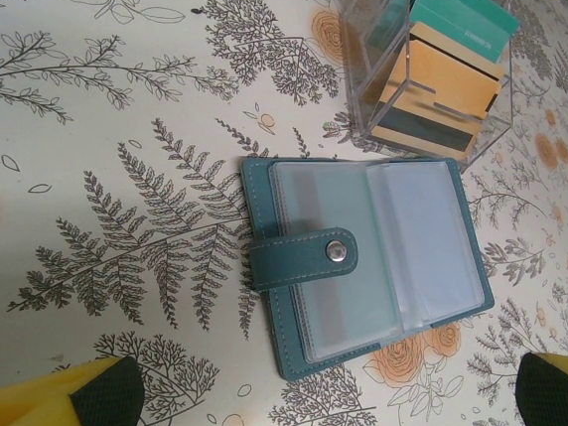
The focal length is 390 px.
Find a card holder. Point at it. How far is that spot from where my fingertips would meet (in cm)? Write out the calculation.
Where the fingertips would meet: at (328, 373), depth ≈ 9.4 cm
Card holder: at (368, 261), depth ≈ 20.2 cm
Forward = object depth − fingertip depth = 20.2 − 9.4 = 10.8 cm
Right of the fingertips ≈ 2.3 cm
Down from the fingertips ≈ -1.9 cm
Distance = √(forward² + right² + down²) = √(10.8² + 2.3² + (-1.9)²) = 11.2 cm
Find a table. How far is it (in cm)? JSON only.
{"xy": [119, 142], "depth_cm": 15.6}
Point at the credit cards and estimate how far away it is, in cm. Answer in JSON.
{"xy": [441, 87], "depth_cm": 23.4}
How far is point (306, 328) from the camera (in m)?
0.175
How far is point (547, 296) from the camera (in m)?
0.317
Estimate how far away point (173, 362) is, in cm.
14.7
